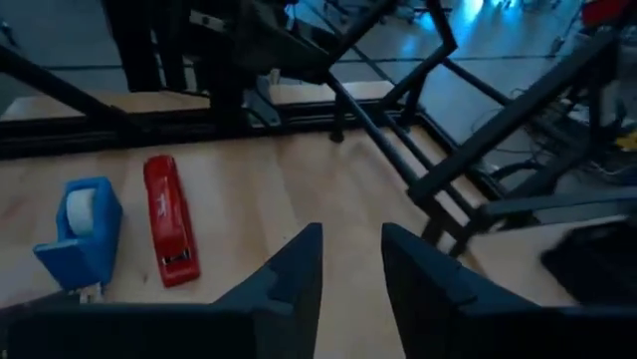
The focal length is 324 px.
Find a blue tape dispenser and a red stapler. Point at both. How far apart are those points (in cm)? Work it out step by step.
Blue tape dispenser: at (83, 231), depth ≈ 32.0 cm
Red stapler: at (170, 219), depth ≈ 34.0 cm
Offset across the image ≈ 8.0 cm
Depth offset = 34.0 - 32.0 = 2.0 cm
Distance = sqrt(offset across the image^2 + depth offset^2) = sqrt(8.0^2 + 2.0^2) = 8.2 cm
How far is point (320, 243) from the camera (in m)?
0.090
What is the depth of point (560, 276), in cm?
39.5
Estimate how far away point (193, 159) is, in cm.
49.6
